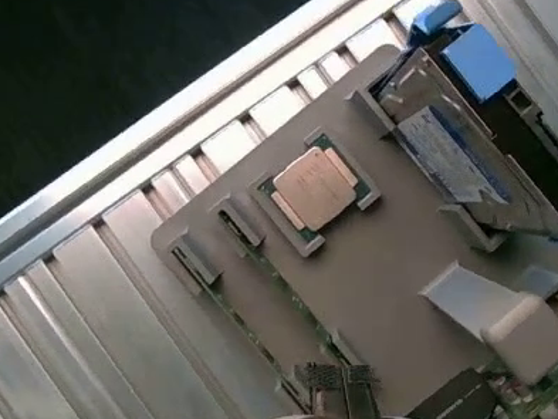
The additional distance from the camera to the spot at pixel (415, 202), beyond the spot at pixel (474, 132), is 14 cm.
Measured from the camera, the spot at pixel (362, 271) sits behind the spot at pixel (426, 128) by 8 cm.
The spot at pixel (426, 128) lies at a distance from the spot at pixel (415, 202) of about 9 cm.
Behind the spot at pixel (398, 266), at a greater camera distance, sits the spot at pixel (57, 20), by 86 cm.
A string stretched from the spot at pixel (474, 132) to the spot at pixel (368, 348) would measure 19 cm.
